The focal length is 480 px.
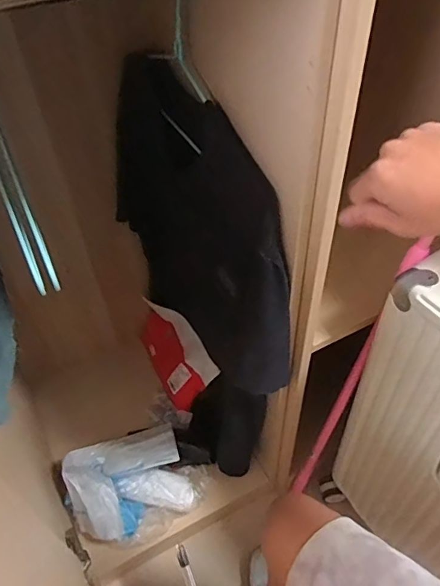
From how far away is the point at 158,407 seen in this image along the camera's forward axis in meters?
1.128

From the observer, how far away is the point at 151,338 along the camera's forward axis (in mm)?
1192

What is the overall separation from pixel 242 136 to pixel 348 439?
579 mm

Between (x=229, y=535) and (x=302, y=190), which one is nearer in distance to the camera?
(x=302, y=190)

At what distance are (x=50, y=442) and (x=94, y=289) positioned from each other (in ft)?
1.210

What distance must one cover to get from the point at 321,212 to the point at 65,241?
0.694 metres

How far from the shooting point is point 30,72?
771 millimetres

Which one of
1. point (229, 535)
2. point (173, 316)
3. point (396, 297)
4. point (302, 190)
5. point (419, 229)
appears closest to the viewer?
point (419, 229)

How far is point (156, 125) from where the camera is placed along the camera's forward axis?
71.7 centimetres

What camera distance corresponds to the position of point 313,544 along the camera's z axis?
1.699 ft

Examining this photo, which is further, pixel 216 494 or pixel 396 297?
pixel 216 494

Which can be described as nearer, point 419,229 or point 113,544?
point 419,229

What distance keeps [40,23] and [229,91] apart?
1.180ft

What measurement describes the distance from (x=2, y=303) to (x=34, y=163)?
0.314m

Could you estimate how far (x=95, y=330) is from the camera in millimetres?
1171

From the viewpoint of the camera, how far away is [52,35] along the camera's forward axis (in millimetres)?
728

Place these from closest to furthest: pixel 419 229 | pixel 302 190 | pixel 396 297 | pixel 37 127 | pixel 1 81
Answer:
pixel 419 229 < pixel 302 190 < pixel 396 297 < pixel 1 81 < pixel 37 127

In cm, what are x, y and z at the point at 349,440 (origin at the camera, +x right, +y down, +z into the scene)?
(23.5, 26.8, 85.4)

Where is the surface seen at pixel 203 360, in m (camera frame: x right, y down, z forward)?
(-0.037, 0.149, 1.049)

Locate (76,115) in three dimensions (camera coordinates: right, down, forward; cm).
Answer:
(-25.1, -31.0, 84.8)

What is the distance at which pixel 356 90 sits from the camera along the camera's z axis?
0.403 metres

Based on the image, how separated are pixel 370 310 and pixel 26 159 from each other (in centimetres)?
66.8

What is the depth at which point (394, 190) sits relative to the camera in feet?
1.128
